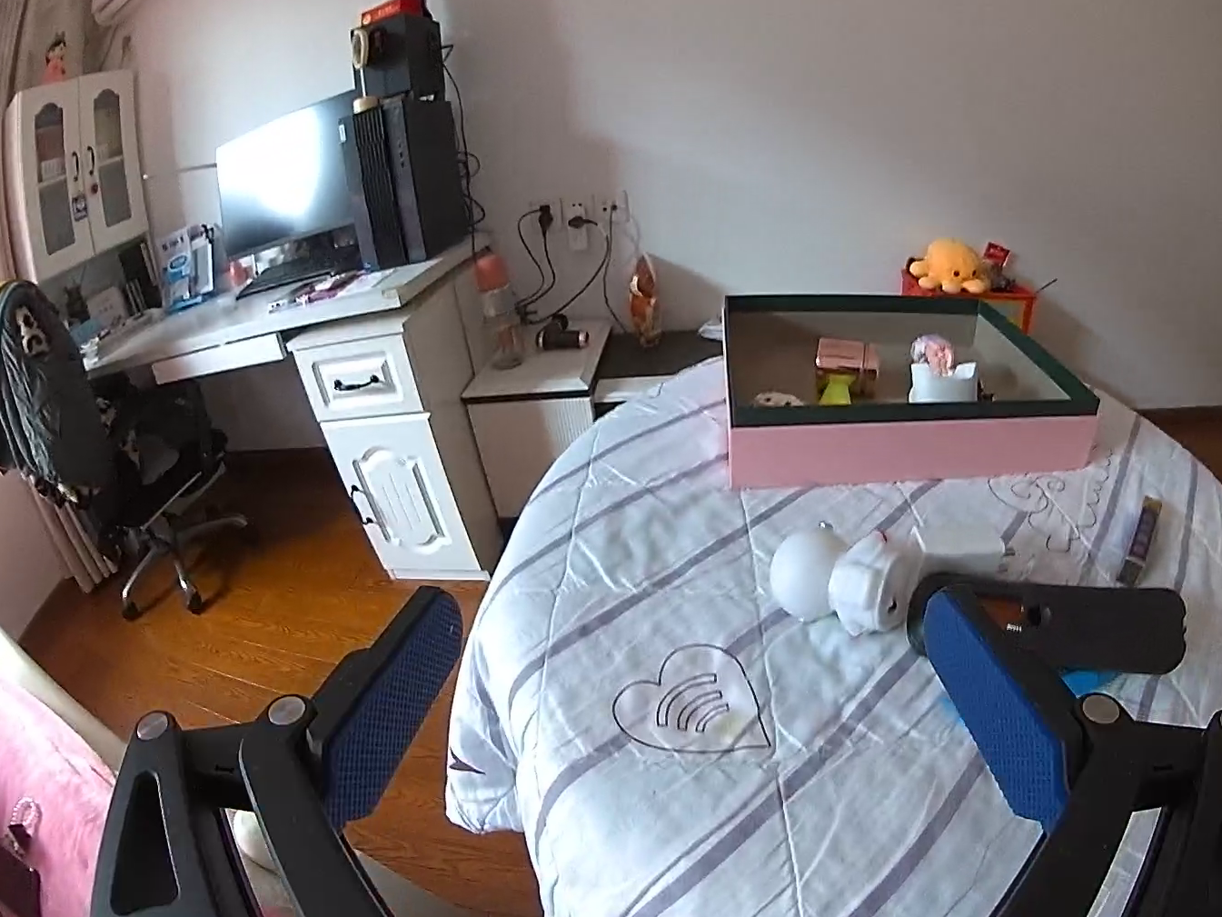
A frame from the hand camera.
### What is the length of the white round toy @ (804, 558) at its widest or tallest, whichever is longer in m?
roughly 0.046 m

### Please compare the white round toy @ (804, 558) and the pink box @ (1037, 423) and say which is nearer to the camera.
the white round toy

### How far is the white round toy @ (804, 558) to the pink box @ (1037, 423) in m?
roughly 0.215 m

